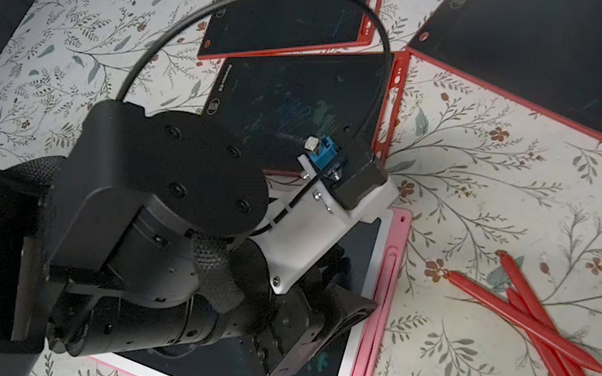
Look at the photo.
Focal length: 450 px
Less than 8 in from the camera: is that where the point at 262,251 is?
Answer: No.
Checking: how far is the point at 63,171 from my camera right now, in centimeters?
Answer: 18.1
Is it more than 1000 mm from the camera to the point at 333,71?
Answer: No.
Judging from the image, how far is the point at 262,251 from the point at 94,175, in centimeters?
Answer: 12.1
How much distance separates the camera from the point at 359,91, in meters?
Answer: 0.454
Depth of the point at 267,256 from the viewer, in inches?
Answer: 10.5
